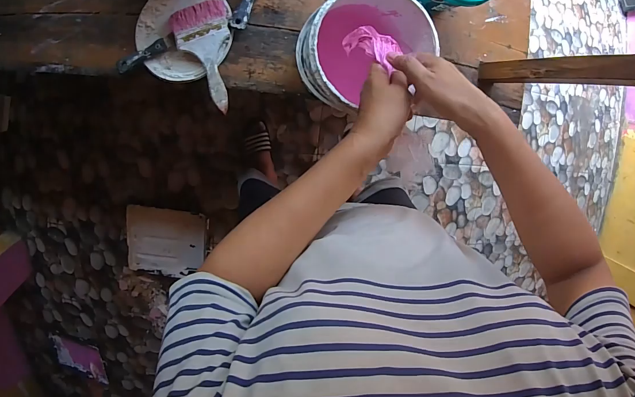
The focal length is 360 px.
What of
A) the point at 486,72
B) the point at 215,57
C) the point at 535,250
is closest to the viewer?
the point at 535,250

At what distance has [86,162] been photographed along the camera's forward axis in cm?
122.7

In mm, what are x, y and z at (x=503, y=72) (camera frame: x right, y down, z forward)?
(351, -230, 570)

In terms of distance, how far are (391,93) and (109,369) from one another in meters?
2.17

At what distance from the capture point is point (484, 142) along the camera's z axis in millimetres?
343

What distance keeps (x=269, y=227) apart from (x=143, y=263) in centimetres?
124.7

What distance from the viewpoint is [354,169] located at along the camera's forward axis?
368mm

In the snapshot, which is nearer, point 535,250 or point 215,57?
point 535,250

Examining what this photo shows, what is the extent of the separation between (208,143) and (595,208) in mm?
2317

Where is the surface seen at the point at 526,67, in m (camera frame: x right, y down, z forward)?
(0.363, -0.219, 0.508)

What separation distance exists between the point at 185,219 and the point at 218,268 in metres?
1.07

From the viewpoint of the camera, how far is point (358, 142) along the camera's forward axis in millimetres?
363

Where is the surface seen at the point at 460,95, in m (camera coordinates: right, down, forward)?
(0.148, -0.103, 0.332)

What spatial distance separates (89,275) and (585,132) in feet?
9.11

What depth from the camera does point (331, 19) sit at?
531 millimetres

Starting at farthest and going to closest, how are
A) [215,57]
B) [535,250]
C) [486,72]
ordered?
[486,72] → [215,57] → [535,250]

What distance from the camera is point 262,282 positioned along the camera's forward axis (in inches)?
14.72

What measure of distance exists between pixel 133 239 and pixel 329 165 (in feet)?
4.12

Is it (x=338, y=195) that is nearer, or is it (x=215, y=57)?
(x=338, y=195)

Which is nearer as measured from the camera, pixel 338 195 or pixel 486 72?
pixel 338 195

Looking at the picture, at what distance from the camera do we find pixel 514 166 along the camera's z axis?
333 millimetres

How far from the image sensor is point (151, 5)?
19.86 inches

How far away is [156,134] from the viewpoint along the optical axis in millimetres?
1239
